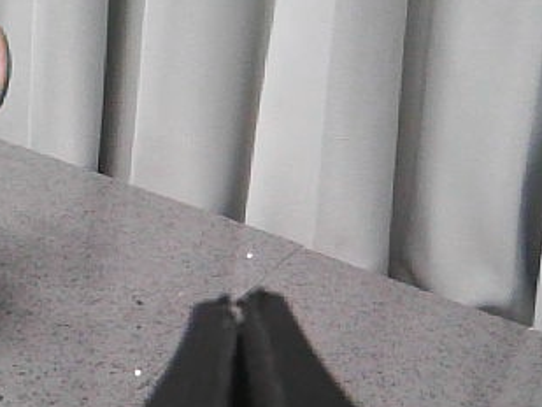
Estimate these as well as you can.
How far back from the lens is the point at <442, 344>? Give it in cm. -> 61.2
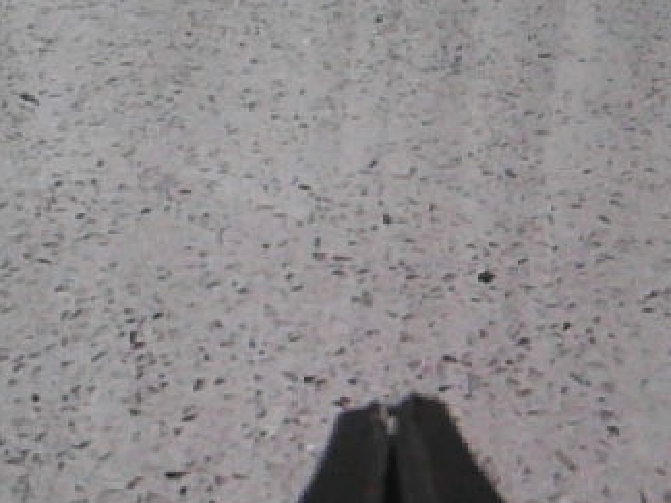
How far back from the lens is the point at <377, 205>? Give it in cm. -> 22.4
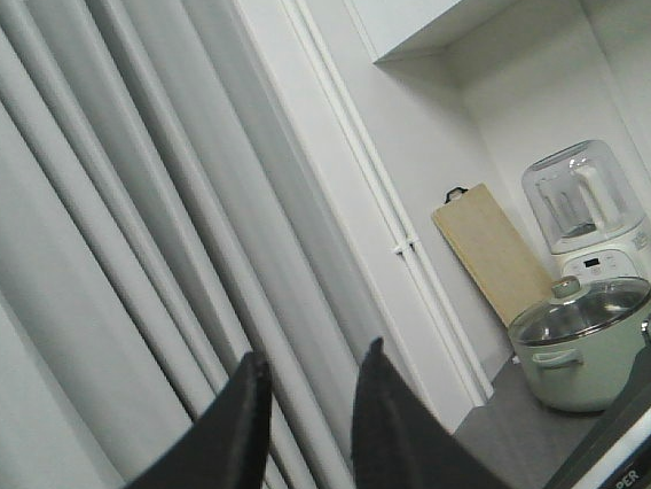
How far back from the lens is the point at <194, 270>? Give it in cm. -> 80.5
